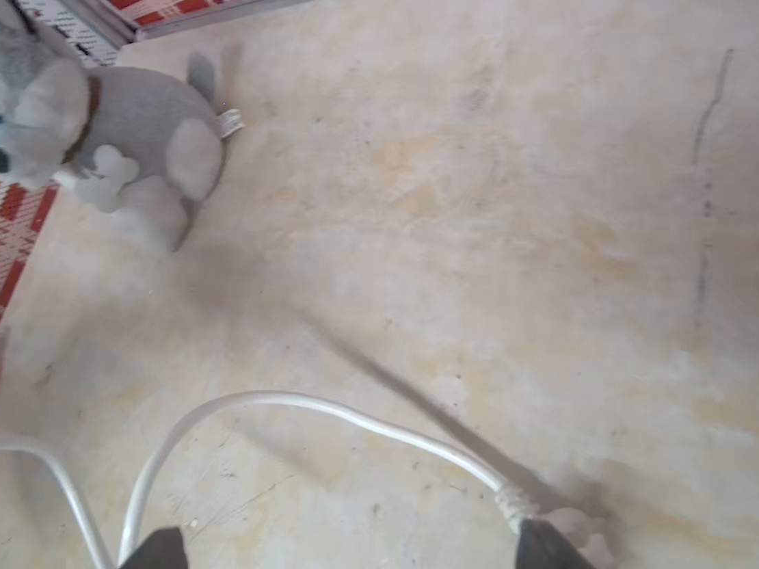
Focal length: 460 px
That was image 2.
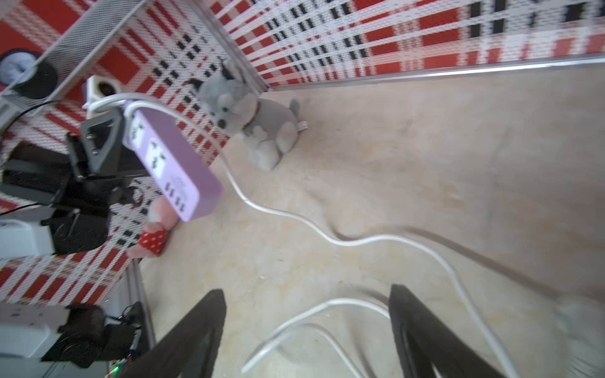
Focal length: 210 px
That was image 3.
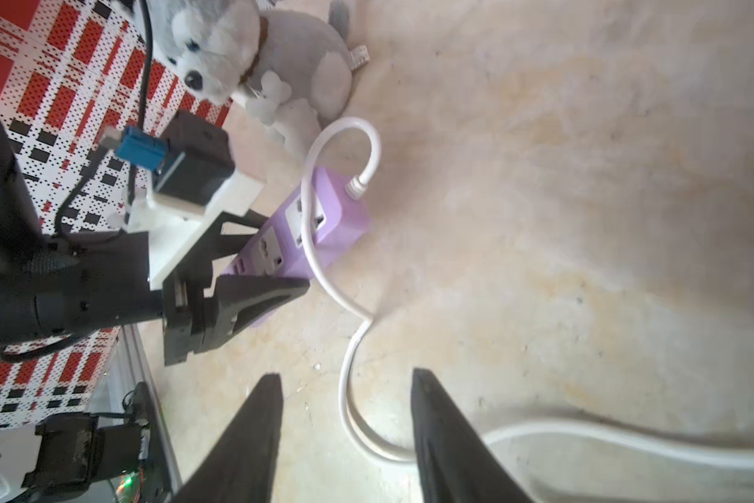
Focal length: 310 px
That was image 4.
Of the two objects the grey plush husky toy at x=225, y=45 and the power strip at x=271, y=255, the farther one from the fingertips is the grey plush husky toy.
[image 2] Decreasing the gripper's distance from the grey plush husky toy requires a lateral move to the left.
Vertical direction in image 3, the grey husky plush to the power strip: down.
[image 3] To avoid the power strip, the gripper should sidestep right.
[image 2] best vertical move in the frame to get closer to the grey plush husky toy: up
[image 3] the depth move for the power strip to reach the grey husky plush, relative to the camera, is farther
